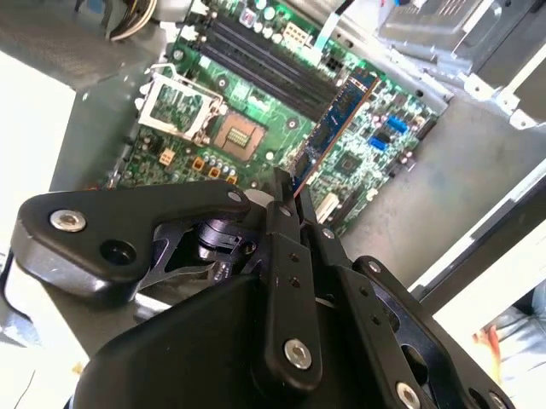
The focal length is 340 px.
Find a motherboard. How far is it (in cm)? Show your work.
Location: (247, 97)
Endpoints: (148, 83), (419, 140)
Apparent size = sqrt((419 - 148)^2 + (140 - 83)^2) = 277 px
Physical size ≈ 25.9 cm
Depth = focal length * physical size / apparent size = 340 * 25.9 / 277 = 31.8 cm
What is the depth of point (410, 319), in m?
0.098
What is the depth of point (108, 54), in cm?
24.6
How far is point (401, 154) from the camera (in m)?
0.339
